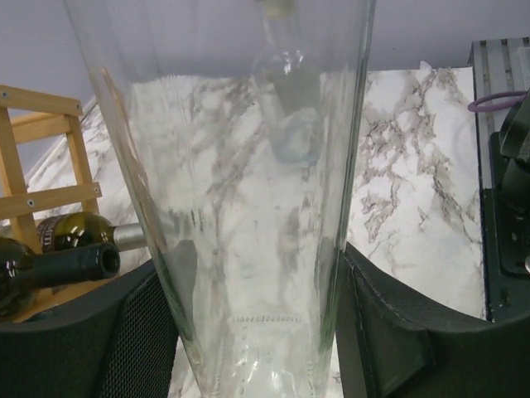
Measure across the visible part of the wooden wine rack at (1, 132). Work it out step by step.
Physical size ≈ 14.0 cm
Edge pixels: (11, 87), (11, 230)
Apparent size = 230 - 87 = 143 px
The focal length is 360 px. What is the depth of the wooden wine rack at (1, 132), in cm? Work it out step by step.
Distance = focal length * physical size / apparent size = 360 * 14.0 / 143 = 35.2 cm
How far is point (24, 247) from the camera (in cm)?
30.6
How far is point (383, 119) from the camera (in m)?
0.526
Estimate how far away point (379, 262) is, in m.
0.393
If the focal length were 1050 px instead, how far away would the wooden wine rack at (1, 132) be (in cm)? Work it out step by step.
Distance = focal length * physical size / apparent size = 1050 * 14.0 / 143 = 102.8 cm
